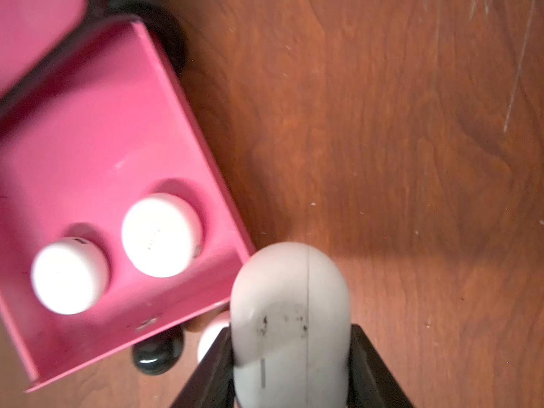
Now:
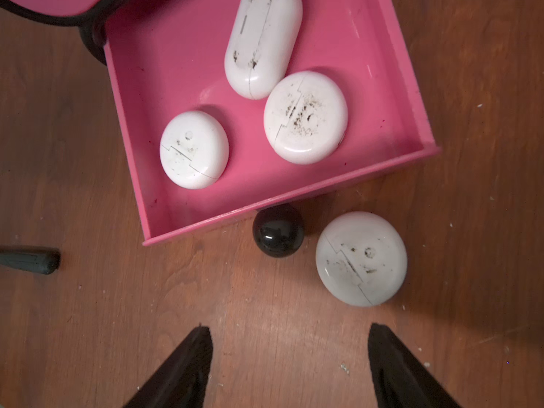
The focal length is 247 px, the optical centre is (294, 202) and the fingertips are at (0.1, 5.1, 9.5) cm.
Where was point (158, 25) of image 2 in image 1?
[14, 148]
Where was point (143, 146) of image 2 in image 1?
[17, 278]
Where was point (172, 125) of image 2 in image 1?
[42, 258]
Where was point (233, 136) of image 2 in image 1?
[111, 250]
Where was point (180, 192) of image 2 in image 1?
[66, 316]
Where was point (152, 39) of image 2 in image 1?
[10, 163]
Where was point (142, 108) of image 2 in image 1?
[10, 238]
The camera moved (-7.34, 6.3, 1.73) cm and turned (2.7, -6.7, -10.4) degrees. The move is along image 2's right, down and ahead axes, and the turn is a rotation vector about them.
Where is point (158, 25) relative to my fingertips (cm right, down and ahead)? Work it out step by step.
Same point in image 1: (14, 148)
Lens distortion: small, but non-square pixels can throw off triangulation
Depth: about 19.3 cm
Right of the camera: about -10.6 cm
Down from the camera: about -12.9 cm
Offset = (right, down, depth) - fingertips = (-10.6, -12.9, 19.3) - (0.1, 5.1, 9.5) = (-10.7, -18.0, 9.8) cm
Between the fingers? no
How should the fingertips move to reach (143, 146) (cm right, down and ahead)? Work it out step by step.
Same point in image 1: (17, 278)
Lens distortion: small, but non-square pixels can throw off triangulation
Depth: about 17.5 cm
Right of the camera: about -10.7 cm
Down from the camera: about -3.7 cm
Offset = (right, down, depth) - fingertips = (-10.7, -3.7, 17.5) - (0.1, 5.1, 9.5) = (-10.8, -8.8, 8.0) cm
Between the fingers? no
